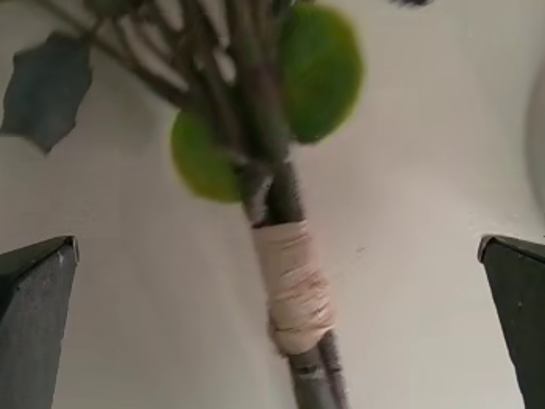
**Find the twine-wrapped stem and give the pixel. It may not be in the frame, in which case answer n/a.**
(295, 292)

